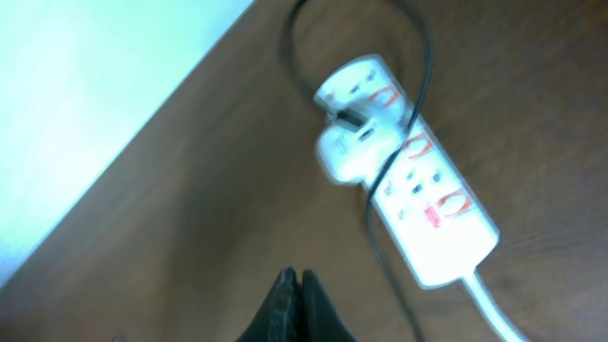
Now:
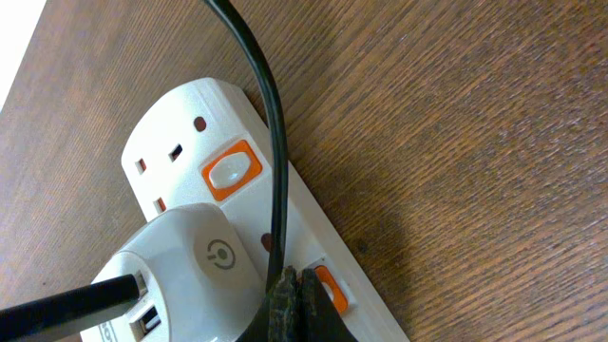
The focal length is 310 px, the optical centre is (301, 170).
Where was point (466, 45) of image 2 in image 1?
[492, 57]
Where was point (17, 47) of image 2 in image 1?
[217, 34]
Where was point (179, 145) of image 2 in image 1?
[357, 86]
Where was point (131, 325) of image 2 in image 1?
[357, 138]
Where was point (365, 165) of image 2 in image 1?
[442, 103]
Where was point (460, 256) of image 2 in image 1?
[479, 138]
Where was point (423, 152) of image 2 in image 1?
[468, 98]
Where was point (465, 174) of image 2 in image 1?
[485, 106]
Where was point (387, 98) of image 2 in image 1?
[455, 76]
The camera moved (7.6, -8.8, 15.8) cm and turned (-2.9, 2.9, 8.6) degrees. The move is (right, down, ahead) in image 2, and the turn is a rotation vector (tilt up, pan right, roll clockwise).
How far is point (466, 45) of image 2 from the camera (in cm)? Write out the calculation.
Match in image 1: (492, 57)
Lens distortion: small
With the camera's turn undone = (492, 57) rotated by (2.9, -2.9, -8.6) degrees = (455, 16)
Parallax in y = 16 - 45 = -29 px
Pixels from centre = 16 - 170 = -154 px
Depth = (focal length * move down - pixels from centre * move ahead) / parallax = (310 * (-8.8) - (-154) * 15.8) / (-29) = (-2728 - (-2433.2)) / (-29) = -294.8 / (-29) = 10.2 cm
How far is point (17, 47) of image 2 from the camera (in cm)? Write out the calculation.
Match in image 1: (217, 34)
Lens distortion: small
With the camera's turn undone = (217, 34) rotated by (2.9, -2.9, -8.6) degrees = (176, 28)
Parallax in x = 176 - 17 = 159 px
Pixels from centre = 176 - 301 = -125 px
Depth = (focal length * move right - pixels from centre * move ahead) / parallax = (310 * 7.6 - (-125) * 15.8) / 159 = (2356 - (-1975)) / 159 = 4331 / 159 = 27.2 cm
